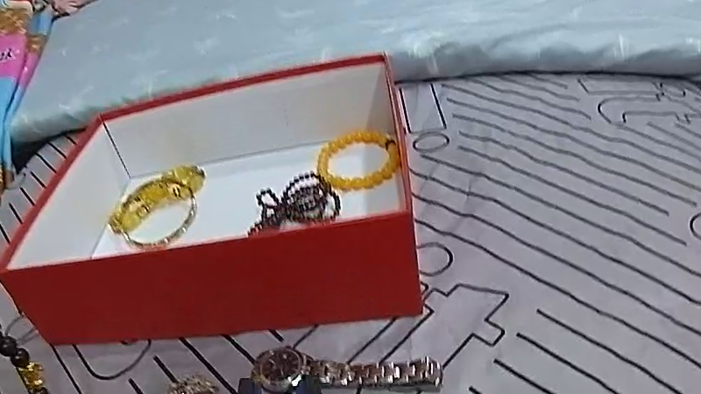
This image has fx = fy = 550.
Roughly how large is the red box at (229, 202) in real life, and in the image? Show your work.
True size ~ 25.2 cm
Edges: (19, 226), (409, 183)
Size in pixels = sqrt((409 - 19)**2 + (226 - 183)**2) = 392 px
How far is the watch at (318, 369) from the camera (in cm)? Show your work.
True size ~ 9.0 cm
Edges: (252, 369), (441, 369)
Size in pixels = 441 - 252 = 189 px
Depth = focal length * true size / size in pixels = 550 * 9.0 / 189 = 26.2 cm
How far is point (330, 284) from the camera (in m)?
0.26
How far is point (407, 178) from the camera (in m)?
0.24
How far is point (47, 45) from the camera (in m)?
0.76
